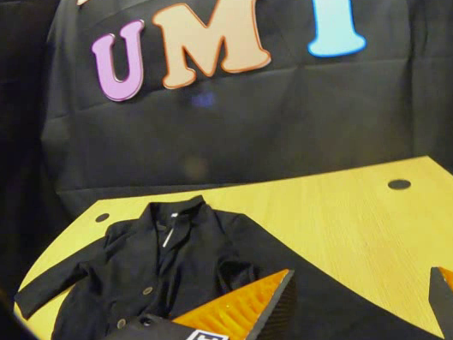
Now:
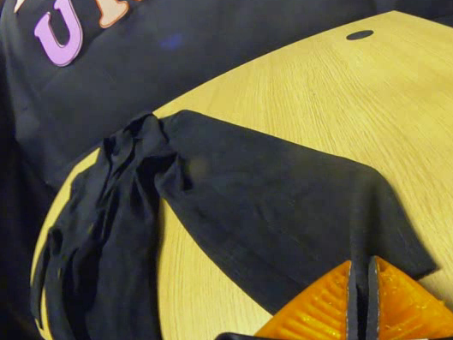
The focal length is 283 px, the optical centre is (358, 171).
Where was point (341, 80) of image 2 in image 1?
[383, 234]
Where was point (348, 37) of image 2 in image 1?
[389, 184]
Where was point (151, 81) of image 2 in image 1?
[196, 157]
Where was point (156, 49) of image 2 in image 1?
[211, 130]
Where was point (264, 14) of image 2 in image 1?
[317, 133]
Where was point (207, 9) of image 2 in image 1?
[269, 112]
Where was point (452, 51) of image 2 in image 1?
out of view
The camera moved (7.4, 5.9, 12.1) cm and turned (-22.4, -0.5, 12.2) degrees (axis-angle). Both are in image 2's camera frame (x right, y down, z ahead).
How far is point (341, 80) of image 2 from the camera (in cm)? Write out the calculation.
In image 1: (383, 234)
Lens distortion: too large to triangulate
Depth ≈ 34.7 cm
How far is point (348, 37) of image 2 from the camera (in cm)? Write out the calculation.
In image 1: (389, 184)
Lens distortion: too large to triangulate
Depth ≈ 49.4 cm
